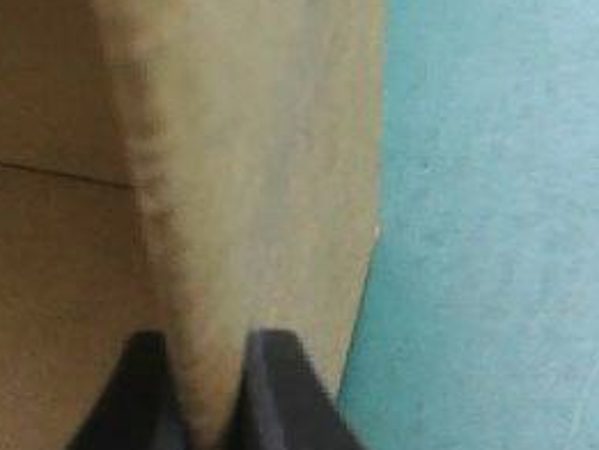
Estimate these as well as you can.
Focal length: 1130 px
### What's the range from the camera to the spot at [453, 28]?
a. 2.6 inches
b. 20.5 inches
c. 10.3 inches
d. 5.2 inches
c

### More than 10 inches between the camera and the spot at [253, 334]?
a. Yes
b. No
b

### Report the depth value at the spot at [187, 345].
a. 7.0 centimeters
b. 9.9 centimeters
b

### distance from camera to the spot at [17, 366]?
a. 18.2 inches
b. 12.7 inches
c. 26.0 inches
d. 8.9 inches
d

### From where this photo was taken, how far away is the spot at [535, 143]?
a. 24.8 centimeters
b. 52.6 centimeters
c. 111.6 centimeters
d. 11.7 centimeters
a

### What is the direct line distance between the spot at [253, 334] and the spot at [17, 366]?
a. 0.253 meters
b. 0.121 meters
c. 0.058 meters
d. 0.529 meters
b

